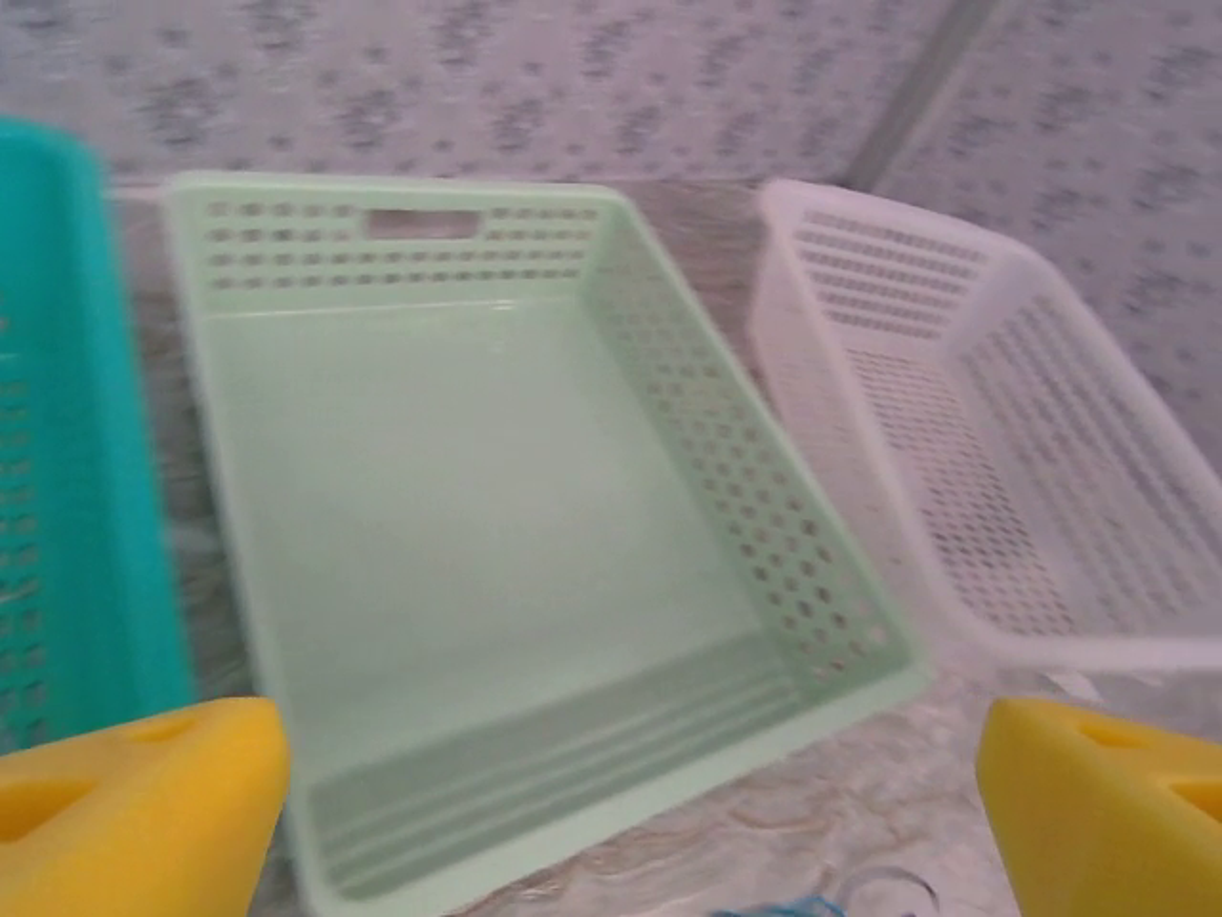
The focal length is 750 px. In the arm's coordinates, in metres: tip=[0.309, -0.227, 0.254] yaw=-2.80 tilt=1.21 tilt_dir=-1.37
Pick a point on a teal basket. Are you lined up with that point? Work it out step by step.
Teal basket: at (125, 640)
Where the gripper would land if lowered vertically: below the image
Error right in the image ≈ -0.101 m
Error up in the image ≈ 0.065 m
Image right, in the arm's axes = (cos(yaw), sin(yaw)) = (cos(-2.80), sin(-2.80)) = (-0.942, -0.335)
Image up, in the arm's axes = (-sin(yaw), cos(yaw)) = (0.335, -0.942)
Move = error right × image right + error up × image up = -0.101 × (-0.942, -0.335) + 0.065 × (0.335, -0.942) = (0.117, -0.027) m
Goal = tip + move = (0.309, -0.227) + (0.117, -0.027) = (0.426, -0.254) m
Distance to move = √(0.117² + (-0.027)²) = 0.120 m
Lined up (within 0.02 m)? 0.120 ≥ 0.02, so no
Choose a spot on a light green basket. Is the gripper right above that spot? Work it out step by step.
Light green basket: at (554, 587)
Where the gripper would land if lowered vertically: below the image
Error right in the image ≈ 0.041 m
Error up in the image ≈ 0.168 m
Image right, in the arm's axes = (cos(yaw), sin(yaw)) = (cos(-2.80), sin(-2.80)) = (-0.942, -0.335)
Image up, in the arm's axes = (-sin(yaw), cos(yaw)) = (0.335, -0.942)
Move = error right × image right + error up × image up = 0.041 × (-0.942, -0.335) + 0.168 × (0.335, -0.942) = (0.018, -0.172) m
Goal = tip + move = (0.309, -0.227) + (0.018, -0.172) = (0.327, -0.399) m
Distance to move = √(0.018² + (-0.172)²) = 0.173 m
Lined up (within 0.02 m)? 0.173 ≥ 0.02, so no
